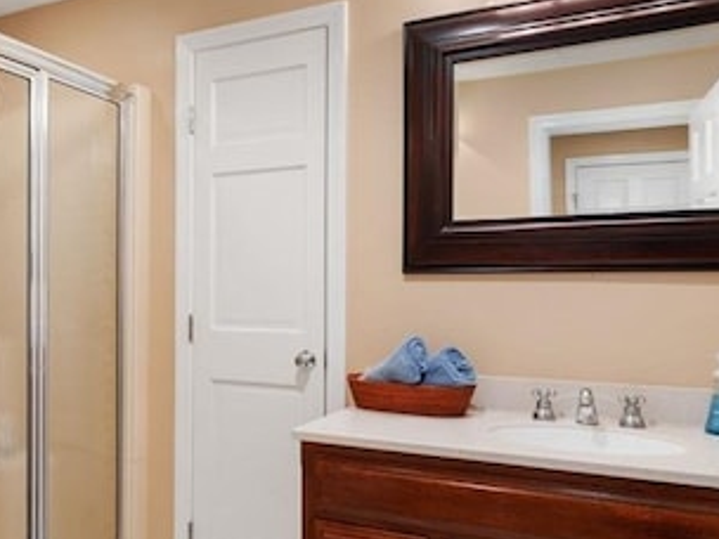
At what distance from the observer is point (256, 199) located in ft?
7.98

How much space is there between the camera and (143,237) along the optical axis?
99.9 inches

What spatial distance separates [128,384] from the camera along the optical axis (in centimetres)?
249

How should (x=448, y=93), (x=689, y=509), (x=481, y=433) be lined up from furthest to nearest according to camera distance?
(x=448, y=93) → (x=481, y=433) → (x=689, y=509)

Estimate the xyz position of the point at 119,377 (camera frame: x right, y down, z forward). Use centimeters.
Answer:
(-95, 43, 248)

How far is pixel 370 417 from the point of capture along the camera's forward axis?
6.47 feet

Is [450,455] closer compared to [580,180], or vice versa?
[450,455]

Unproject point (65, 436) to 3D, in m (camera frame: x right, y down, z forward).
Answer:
(-1.05, 0.60, 2.20)

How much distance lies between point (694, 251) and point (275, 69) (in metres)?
1.44

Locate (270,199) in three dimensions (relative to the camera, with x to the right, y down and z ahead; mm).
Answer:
(-334, -251, 2416)

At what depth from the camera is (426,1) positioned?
229 cm

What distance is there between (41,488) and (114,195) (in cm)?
113

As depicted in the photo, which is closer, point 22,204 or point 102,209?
point 22,204

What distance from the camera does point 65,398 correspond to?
7.23 ft

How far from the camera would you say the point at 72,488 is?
2.23 metres

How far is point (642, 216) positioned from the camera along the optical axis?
2.05m

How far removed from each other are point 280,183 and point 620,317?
3.83 ft

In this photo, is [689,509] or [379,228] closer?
[689,509]

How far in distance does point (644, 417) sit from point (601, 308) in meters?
0.32

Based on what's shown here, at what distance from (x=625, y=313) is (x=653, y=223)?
259 millimetres

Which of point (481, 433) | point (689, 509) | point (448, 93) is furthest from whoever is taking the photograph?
point (448, 93)

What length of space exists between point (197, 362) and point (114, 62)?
1.28m

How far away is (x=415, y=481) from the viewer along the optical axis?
1665mm
